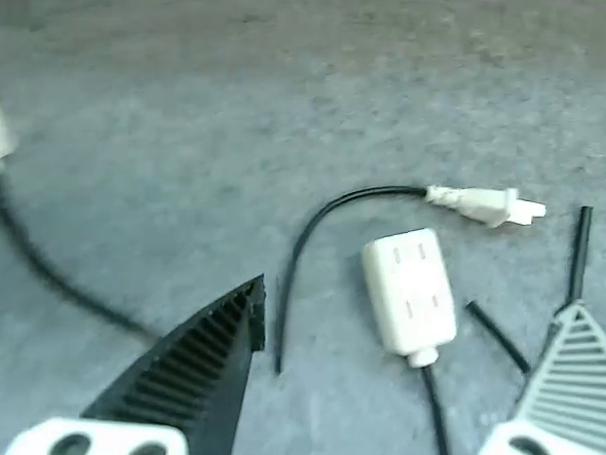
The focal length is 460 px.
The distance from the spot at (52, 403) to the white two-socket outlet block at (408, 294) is fifteen centimetres.
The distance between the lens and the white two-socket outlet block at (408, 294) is twenty centimetres.
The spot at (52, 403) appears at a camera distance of eighteen centimetres.
